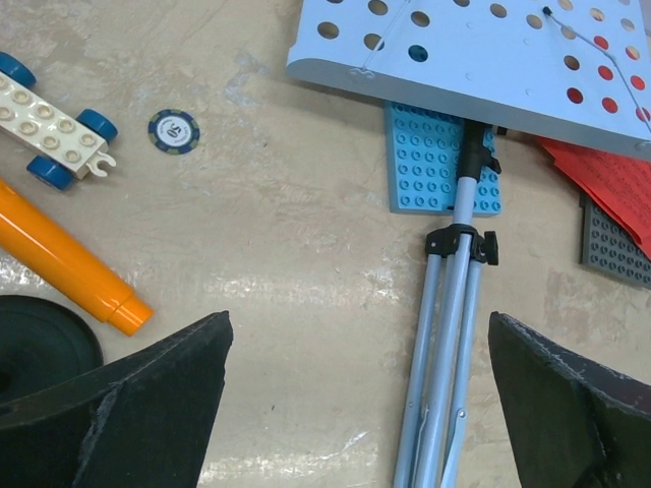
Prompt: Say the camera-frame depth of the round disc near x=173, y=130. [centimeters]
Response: The camera is 36.6 cm from the round disc near x=173, y=130.

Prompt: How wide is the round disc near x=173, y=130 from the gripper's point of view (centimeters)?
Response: I'd say 4.0 cm.

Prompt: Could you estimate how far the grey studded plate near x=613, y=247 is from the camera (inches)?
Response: 21.4 in from the camera.

